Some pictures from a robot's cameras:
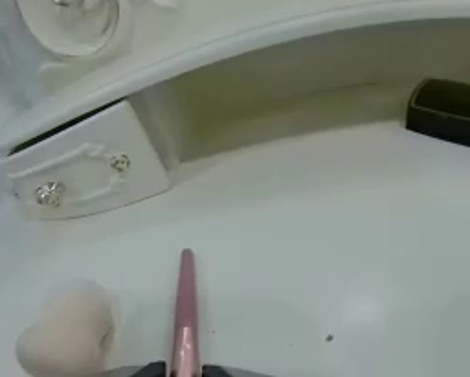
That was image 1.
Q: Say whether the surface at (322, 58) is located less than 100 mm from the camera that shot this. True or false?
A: false
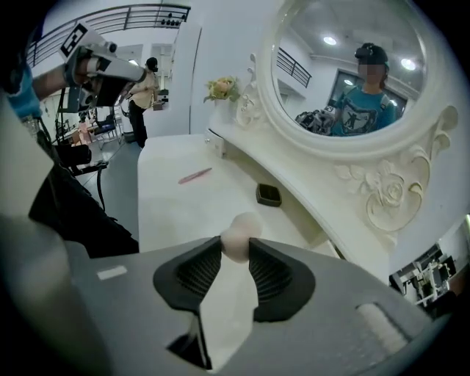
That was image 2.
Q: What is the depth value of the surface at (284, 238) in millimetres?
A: ~216 mm
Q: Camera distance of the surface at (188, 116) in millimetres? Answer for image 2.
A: ~1300 mm
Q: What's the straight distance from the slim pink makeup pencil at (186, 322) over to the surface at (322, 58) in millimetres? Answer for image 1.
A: ~255 mm
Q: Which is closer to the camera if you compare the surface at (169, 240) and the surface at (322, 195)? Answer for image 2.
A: the surface at (169, 240)
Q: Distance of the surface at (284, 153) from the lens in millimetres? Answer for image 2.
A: ~317 mm
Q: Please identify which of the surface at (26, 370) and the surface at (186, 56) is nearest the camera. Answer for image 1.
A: the surface at (26, 370)
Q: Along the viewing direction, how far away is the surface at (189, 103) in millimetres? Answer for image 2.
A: ~1187 mm
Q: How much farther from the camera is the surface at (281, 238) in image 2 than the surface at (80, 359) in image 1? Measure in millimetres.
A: 119 mm
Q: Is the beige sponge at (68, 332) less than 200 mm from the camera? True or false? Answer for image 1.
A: true
